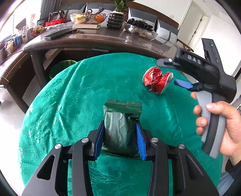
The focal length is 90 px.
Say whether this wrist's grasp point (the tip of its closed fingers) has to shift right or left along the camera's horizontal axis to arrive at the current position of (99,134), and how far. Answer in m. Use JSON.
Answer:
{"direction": "left", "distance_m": 0.020}

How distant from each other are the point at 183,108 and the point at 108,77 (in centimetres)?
21.8

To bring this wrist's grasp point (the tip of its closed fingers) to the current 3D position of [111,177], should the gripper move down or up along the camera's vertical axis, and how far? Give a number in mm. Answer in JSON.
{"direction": "down", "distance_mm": 69}

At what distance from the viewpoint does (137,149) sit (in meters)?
0.087

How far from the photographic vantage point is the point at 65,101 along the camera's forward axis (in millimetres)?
141

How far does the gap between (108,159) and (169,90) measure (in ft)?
0.784

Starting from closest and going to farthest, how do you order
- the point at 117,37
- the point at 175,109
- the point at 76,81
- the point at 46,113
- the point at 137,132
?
the point at 137,132 < the point at 46,113 < the point at 76,81 < the point at 175,109 < the point at 117,37

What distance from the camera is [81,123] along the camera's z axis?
12.8 cm

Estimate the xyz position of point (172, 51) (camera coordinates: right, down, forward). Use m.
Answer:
(0.363, -0.347, 0.509)

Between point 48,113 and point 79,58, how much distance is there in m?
0.621

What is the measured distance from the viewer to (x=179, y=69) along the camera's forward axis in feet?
0.416

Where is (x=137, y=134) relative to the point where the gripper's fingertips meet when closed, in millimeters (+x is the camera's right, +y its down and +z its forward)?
(18, 1, -38)

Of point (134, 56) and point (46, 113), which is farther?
point (134, 56)

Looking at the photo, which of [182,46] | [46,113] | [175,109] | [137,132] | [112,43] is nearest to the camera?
[137,132]

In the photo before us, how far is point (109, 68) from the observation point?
22.8 cm

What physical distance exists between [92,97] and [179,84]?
0.230 meters

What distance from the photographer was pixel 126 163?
11.0 cm

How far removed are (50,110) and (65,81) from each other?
7.0 cm

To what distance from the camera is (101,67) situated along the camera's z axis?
0.727 feet

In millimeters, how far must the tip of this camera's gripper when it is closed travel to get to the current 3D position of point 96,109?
48

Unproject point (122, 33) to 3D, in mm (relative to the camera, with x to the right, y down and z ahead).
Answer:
(13, -390, 430)

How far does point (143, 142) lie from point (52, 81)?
0.199m

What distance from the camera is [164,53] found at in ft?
1.278

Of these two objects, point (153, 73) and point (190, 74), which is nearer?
point (190, 74)

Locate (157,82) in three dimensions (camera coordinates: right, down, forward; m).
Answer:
(0.079, -0.039, 0.182)

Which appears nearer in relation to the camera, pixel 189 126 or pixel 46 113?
pixel 46 113

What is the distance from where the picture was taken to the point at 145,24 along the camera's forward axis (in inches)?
15.64
